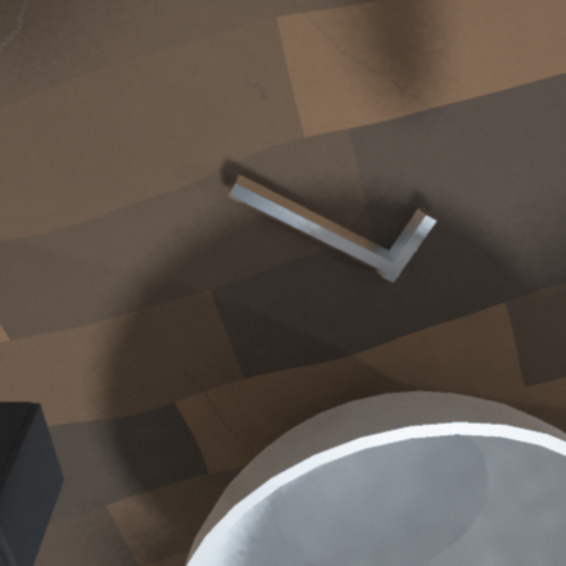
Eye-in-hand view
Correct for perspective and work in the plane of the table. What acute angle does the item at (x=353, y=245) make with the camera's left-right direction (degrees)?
30
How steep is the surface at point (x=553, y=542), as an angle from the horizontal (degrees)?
57
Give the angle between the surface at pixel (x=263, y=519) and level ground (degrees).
38
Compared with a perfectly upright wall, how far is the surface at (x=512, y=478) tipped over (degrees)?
52
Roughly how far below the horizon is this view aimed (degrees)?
61
